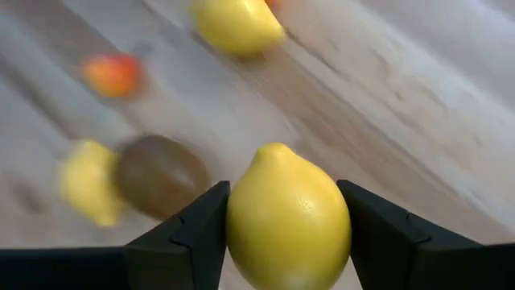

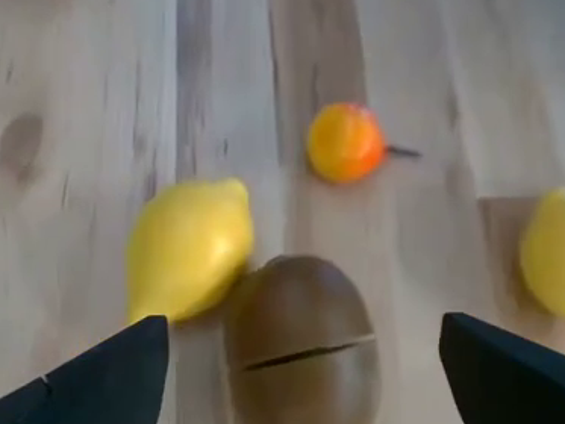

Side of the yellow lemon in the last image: left.
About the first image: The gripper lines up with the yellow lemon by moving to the left.
